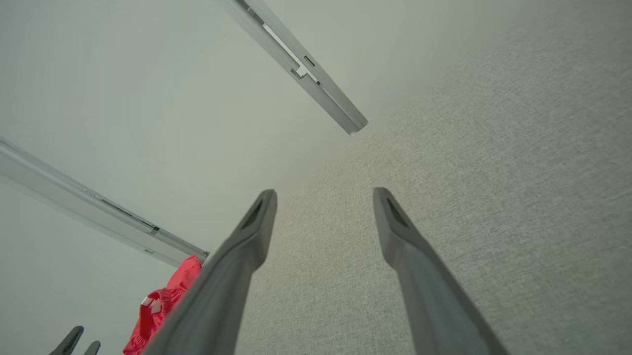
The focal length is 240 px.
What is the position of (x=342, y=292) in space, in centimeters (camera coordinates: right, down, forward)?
(2.6, 11.5, 24.1)

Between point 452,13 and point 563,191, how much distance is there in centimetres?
58.1

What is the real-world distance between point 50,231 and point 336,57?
1273 mm

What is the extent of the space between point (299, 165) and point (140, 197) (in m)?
0.731

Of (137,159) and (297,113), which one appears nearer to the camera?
(297,113)

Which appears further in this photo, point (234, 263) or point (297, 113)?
point (297, 113)

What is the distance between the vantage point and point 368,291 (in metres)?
0.221

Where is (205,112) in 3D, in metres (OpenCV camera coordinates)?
(-0.355, -0.206, 0.775)

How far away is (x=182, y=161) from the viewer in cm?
90.4

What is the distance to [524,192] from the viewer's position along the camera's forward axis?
0.175m

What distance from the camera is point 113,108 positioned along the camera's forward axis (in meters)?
0.788

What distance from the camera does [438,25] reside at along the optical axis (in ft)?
1.889

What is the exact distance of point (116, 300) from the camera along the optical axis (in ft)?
3.218

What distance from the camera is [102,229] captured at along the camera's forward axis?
3.290 ft

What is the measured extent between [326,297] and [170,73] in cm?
76.2

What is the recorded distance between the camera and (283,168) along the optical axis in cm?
89.1

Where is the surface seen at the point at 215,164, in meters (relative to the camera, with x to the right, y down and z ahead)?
(-0.373, -0.044, 0.902)

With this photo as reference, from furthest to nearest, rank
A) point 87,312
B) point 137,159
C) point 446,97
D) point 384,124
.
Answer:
point 87,312 → point 137,159 → point 384,124 → point 446,97

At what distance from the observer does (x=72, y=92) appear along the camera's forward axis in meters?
0.762

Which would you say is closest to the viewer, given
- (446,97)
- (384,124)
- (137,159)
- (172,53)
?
(446,97)

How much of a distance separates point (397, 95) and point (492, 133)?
0.503 m

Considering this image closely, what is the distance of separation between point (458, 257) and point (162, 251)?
1.303 m

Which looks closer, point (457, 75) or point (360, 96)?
point (457, 75)
